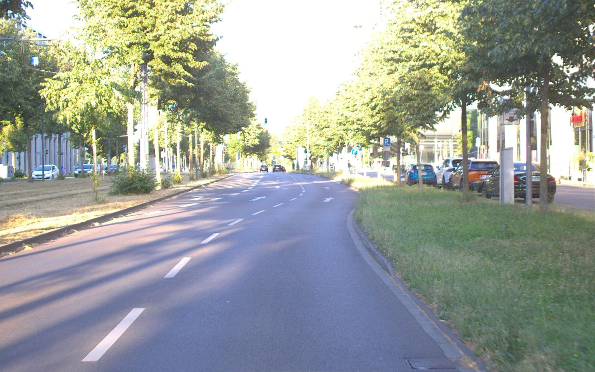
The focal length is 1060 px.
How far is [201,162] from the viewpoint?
73.5 metres

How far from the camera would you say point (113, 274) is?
14.7 m

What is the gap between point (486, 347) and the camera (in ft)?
28.5

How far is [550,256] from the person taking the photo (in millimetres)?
15457

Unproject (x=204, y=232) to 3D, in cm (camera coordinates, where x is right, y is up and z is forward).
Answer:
(-201, -110, 2332)

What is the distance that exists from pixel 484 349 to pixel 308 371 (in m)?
1.67

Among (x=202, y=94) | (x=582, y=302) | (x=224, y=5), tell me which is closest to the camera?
(x=582, y=302)

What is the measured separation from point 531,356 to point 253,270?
7.72 m

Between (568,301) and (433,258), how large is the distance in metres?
4.07

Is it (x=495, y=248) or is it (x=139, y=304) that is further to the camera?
(x=495, y=248)

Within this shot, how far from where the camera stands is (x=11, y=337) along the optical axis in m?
9.40

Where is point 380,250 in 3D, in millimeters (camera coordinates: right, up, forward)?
(1416, -1138, 17792)

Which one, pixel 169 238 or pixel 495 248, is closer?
pixel 495 248

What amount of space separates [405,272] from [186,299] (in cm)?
368

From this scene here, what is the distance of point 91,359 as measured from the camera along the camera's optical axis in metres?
8.45

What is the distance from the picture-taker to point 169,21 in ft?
133

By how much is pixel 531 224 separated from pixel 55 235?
9.51m

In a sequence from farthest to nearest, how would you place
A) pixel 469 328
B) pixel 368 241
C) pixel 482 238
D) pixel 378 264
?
pixel 368 241, pixel 482 238, pixel 378 264, pixel 469 328

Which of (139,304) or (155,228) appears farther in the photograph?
(155,228)

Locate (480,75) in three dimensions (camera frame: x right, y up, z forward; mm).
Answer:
(5416, 3090, 31037)

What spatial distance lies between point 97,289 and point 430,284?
4.00 metres

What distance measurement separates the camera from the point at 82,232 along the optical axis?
23128mm

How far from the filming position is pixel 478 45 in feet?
83.5
